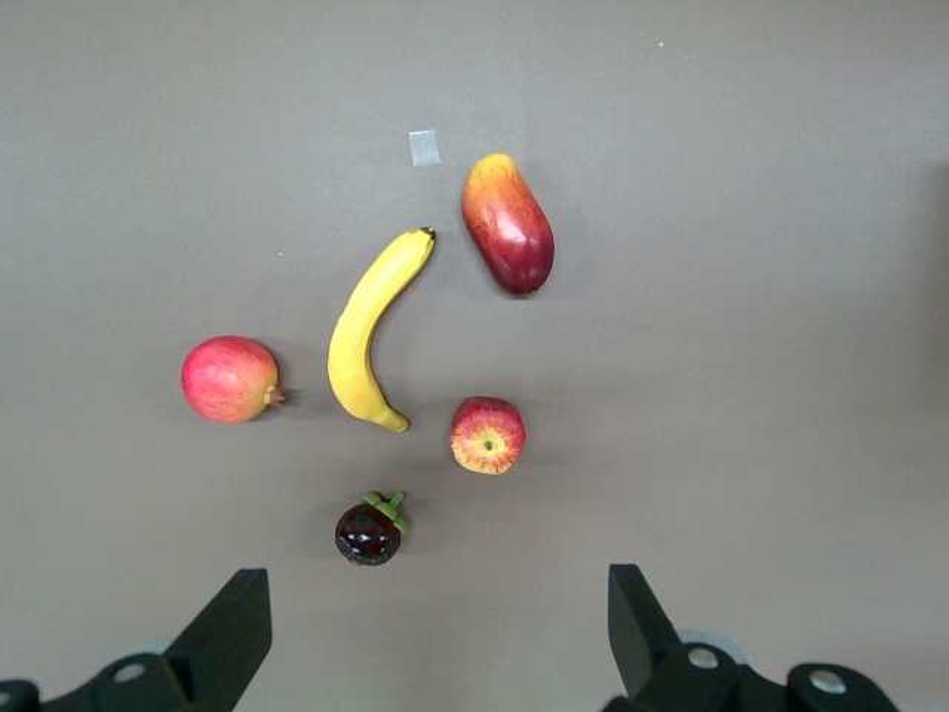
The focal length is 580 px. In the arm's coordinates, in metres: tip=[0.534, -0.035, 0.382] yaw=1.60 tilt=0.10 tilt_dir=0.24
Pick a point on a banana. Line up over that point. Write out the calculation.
Banana: pixel (396, 266)
Where the gripper would land: (459, 354)
Error right in the image ≈ -0.052 m
Error up in the image ≈ 0.084 m
Image right, in the arm's axes = (cos(yaw), sin(yaw)) = (cos(1.60), sin(1.60)) = (-0.029, 1.000)
Image up, in the arm's axes = (-sin(yaw), cos(yaw)) = (-1.000, -0.029)
Move = error right × image right + error up × image up = -0.052 × (-0.029, 1.000) + 0.084 × (-1.000, -0.029) = (-0.082, -0.054) m
Goal = tip + move = (0.534, -0.035) + (-0.082, -0.054) = (0.452, -0.089) m
Distance to move = √((-0.082)² + (-0.054)²) = 0.098 m
Already lined up (within 0.02 m)? 0.098 ≥ 0.02, so no
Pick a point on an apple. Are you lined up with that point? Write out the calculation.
Apple: pixel (485, 438)
Where the gripper would land: (459, 354)
Error right in the image ≈ 0.021 m
Error up in the image ≈ -0.064 m
Image right, in the arm's axes = (cos(yaw), sin(yaw)) = (cos(1.60), sin(1.60)) = (-0.029, 1.000)
Image up, in the arm's axes = (-sin(yaw), cos(yaw)) = (-1.000, -0.029)
Move = error right × image right + error up × image up = 0.021 × (-0.029, 1.000) + (-0.064) × (-1.000, -0.029) = (0.063, 0.023) m
Goal = tip + move = (0.534, -0.035) + (0.063, 0.023) = (0.597, -0.012) m
Distance to move = √(0.063² + 0.023²) = 0.067 m
Lined up (within 0.02 m)? 0.067 ≥ 0.02, so no
